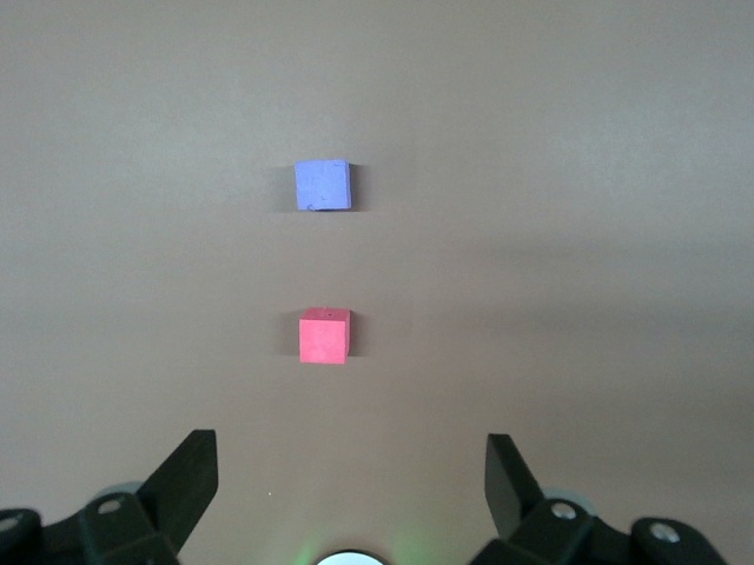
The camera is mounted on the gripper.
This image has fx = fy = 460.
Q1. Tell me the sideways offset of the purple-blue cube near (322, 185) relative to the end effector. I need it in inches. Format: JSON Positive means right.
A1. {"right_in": -2.4}

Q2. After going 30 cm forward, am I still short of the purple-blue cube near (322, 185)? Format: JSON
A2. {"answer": true}

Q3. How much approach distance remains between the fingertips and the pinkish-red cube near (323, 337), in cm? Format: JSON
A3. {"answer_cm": 42.9}

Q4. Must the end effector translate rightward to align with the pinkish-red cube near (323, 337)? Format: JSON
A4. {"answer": false}

